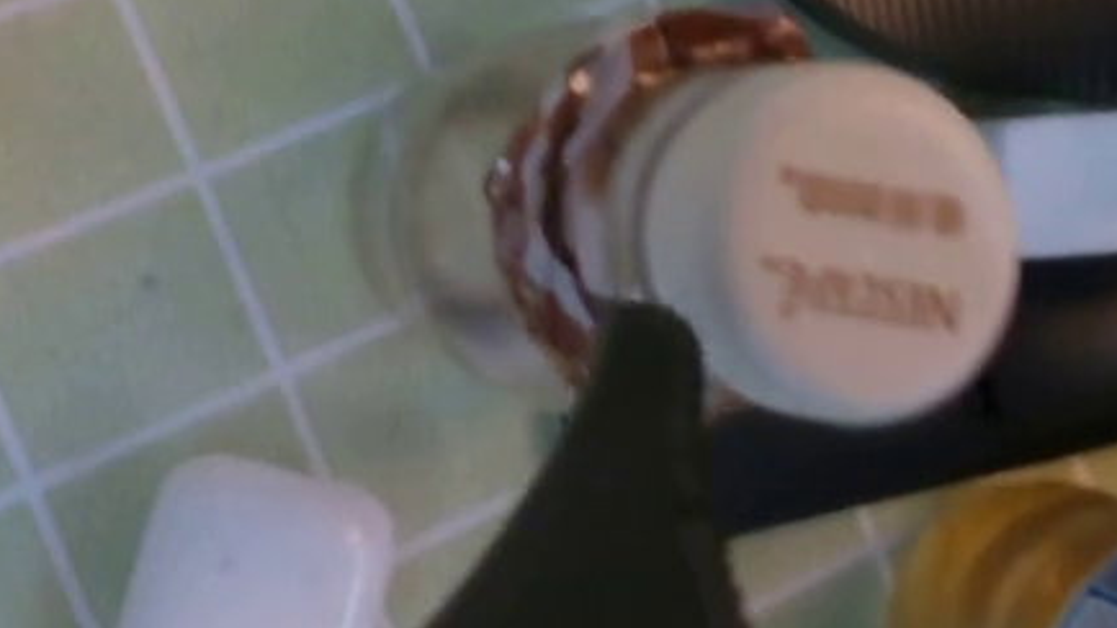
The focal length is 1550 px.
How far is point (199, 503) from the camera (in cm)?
26.7
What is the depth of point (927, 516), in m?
0.310
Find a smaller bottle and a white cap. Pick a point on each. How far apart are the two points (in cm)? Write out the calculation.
Smaller bottle: at (1043, 590), depth ≈ 26.4 cm
White cap: at (824, 207), depth ≈ 13.6 cm
Difference across the image ≈ 9.5 cm
Depth difference = 26.4 − 13.6 = 12.8 cm
Total distance = √(difference across the image² + depth difference²) = √(9.5² + 12.8²) = 15.9 cm
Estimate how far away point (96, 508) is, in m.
0.281
